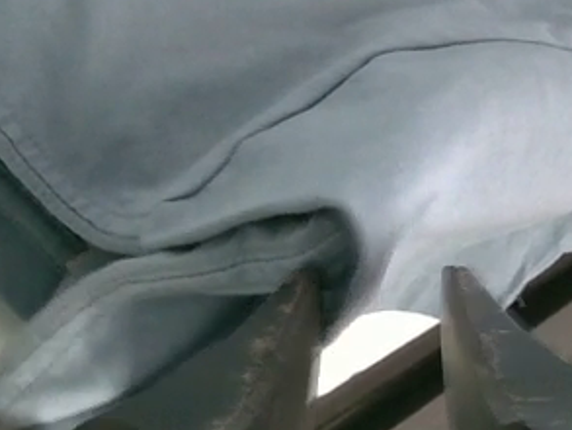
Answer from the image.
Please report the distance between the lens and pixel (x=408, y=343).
34 cm or so.
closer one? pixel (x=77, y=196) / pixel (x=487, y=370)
I'd say pixel (x=487, y=370).
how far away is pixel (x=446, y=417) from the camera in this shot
36 cm.
